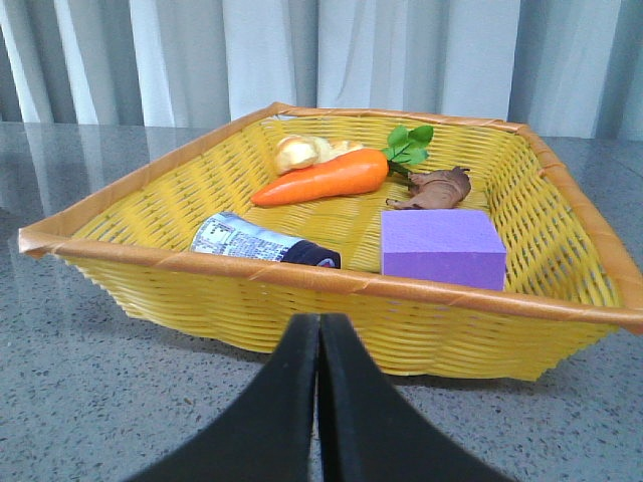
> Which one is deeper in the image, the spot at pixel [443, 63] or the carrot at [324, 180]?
the spot at pixel [443, 63]
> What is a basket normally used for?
A basket is normally used for holding, storing or carrying items.
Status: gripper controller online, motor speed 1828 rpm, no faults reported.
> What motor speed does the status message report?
1828 rpm
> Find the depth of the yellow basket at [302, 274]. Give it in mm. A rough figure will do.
210 mm
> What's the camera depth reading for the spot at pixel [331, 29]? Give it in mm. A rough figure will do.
679 mm
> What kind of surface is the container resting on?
A grey, speckled surface
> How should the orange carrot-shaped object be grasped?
It should be grasped gently around the middle of its body, with the jaws closing across its narrow width.
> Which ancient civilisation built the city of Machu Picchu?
Machu Picchu was built by the Inca civilisation.
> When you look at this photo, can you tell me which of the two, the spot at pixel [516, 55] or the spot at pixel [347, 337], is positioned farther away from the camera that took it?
the spot at pixel [516, 55]
